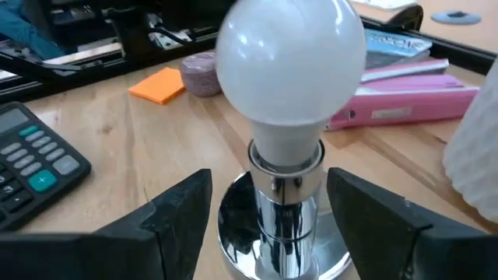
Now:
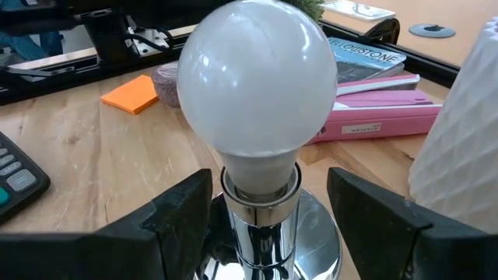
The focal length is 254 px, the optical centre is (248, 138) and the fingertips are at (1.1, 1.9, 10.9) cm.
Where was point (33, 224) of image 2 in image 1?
[80, 205]
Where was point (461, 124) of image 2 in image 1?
out of view
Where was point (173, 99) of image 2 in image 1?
[201, 88]
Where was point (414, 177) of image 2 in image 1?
[449, 159]
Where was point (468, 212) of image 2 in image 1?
out of view
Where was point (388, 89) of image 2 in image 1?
[416, 74]
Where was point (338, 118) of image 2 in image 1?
[367, 103]
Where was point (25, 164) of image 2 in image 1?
[67, 150]
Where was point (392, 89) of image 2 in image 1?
[420, 74]
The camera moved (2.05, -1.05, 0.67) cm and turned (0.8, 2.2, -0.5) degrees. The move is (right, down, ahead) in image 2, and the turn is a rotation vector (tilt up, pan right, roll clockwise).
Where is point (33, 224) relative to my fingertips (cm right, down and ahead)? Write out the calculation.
In image 1: (80, 205)
Lens distortion: small
Corrected for the turn = (80, 205) rotated by (-0.8, -2.2, 0.5) degrees = (64, 209)
Parallax in x = 64 − 33 = 31 px
Pixels from centre = 64 − 248 = -184 px
Depth = (focal length × move right − pixels from centre × move ahead) / parallax = (254 × 2.05 − (-184) × 0.67) / 31 = (520.7 − (-123.28)) / 31 = 643.98 / 31 = 20.8 cm
Right of the camera ≈ -17.8 cm
Down from the camera ≈ 7.1 cm
Offset = (right, down, depth) − fingertips = (-17.8, 7.1, 20.8) − (1.1, 1.9, 10.9) = (-18.9, 5.2, 9.9) cm
Is that point where the fingertips would close? no
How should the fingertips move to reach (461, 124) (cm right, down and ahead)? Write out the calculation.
In image 1: out of view, so can't triangulate
Depth by eye ≈ 13.7 cm
Right of the camera = (x − centre x) × depth / focal length = (461 − 248) × 13.7 / 254 = 11.5 cm
Down from the camera = (y − centre y) × depth / focal length = (124 − 138) × 13.7 / 254 = -0.8 cm
Offset = (right, down, depth) − fingertips = (11.5, -0.8, 13.7) − (1.1, 1.9, 10.9) = (10.4, -2.7, 2.8) cm
Is that point where the fingertips would close? no
